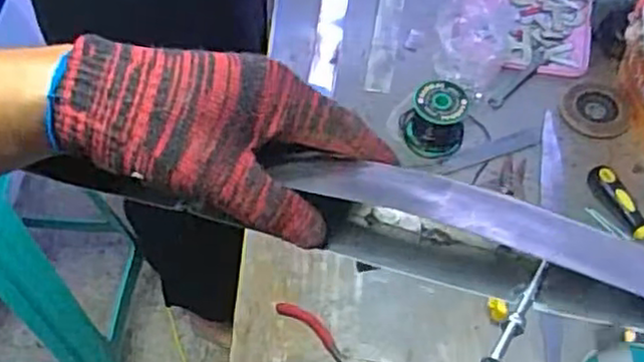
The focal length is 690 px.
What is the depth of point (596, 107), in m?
0.929
